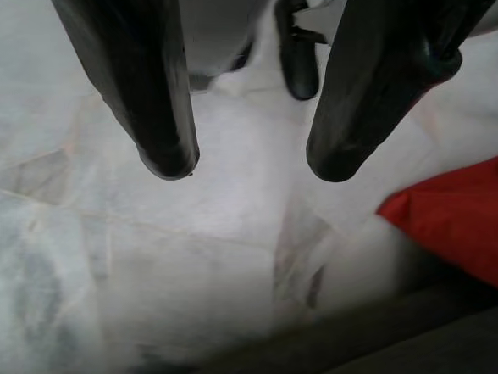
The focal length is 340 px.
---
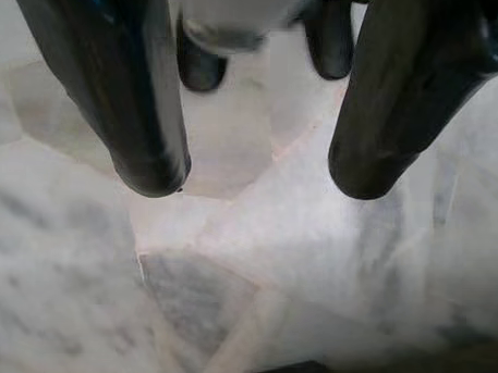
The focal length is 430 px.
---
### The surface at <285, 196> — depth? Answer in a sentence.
It's about 0.650 m away.

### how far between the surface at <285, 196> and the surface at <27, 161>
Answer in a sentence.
It comes to 0.362 m.

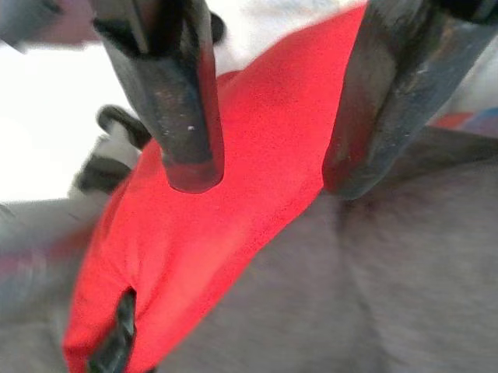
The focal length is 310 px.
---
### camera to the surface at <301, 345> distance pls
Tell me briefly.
Close to 0.454 m.

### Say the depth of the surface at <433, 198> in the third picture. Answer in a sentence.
It's 0.301 m away.

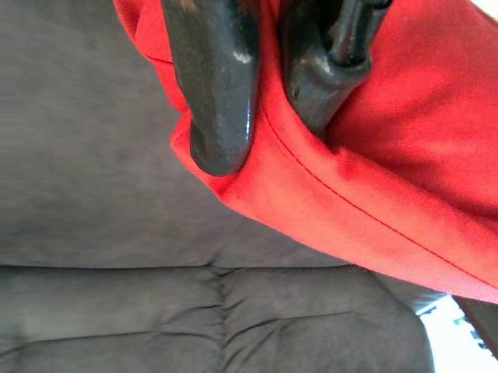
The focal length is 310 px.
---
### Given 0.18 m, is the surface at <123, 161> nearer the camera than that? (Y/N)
N

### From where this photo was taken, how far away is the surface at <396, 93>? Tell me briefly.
Around 0.085 m.

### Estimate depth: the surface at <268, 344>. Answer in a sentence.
It's about 0.717 m away.

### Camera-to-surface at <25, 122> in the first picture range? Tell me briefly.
Approximately 0.550 m.

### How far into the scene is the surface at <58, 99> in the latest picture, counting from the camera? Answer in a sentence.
Its depth is about 0.339 m.

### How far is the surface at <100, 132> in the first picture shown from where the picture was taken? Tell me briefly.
About 0.578 m.

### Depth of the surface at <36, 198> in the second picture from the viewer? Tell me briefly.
Estimated at 0.590 m.

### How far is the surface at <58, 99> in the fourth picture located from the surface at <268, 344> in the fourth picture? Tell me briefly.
Just about 0.652 m.

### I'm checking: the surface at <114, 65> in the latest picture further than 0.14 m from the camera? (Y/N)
Y

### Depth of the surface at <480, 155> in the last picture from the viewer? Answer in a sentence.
Its depth is about 0.082 m.

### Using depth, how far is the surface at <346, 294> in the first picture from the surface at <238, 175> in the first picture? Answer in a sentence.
The distance is about 0.367 m.

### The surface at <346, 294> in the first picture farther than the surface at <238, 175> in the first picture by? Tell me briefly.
by 0.102 m

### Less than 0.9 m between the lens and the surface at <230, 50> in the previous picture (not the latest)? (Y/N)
Y

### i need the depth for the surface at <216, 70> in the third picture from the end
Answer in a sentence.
The camera is 0.599 m from the surface at <216, 70> in the third picture from the end.

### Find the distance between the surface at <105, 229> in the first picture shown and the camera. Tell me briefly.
Close to 0.599 m.

